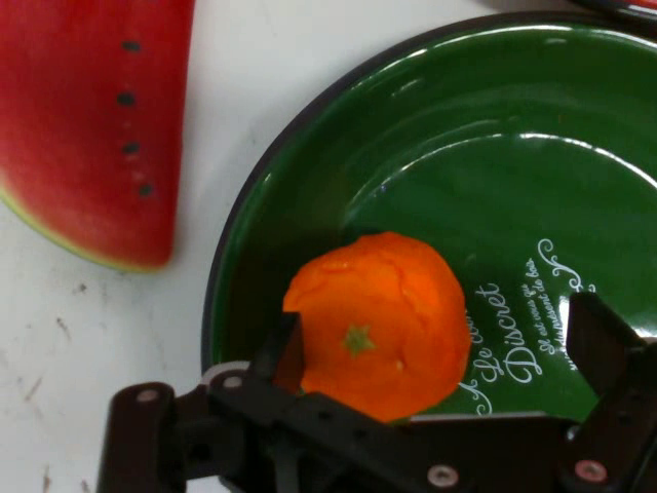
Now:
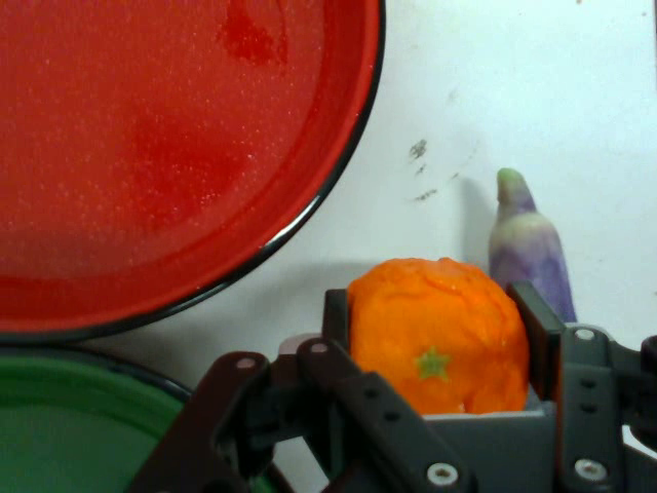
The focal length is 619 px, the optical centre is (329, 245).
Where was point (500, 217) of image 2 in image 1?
out of view
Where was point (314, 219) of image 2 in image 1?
out of view
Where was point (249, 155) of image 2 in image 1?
out of view
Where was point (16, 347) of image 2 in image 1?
[621, 22]
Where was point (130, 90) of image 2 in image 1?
out of view
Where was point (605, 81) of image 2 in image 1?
out of view
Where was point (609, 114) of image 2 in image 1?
out of view
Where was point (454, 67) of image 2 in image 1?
out of view
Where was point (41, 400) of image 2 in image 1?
[620, 85]
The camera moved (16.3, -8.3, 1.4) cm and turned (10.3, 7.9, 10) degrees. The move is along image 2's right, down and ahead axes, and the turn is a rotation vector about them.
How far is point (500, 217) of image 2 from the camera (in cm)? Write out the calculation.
In image 1: out of view, so can't triangulate
Depth by eye ≈ 23.0 cm
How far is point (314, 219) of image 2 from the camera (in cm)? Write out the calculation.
In image 1: out of view, so can't triangulate
Depth by eye ≈ 24.9 cm
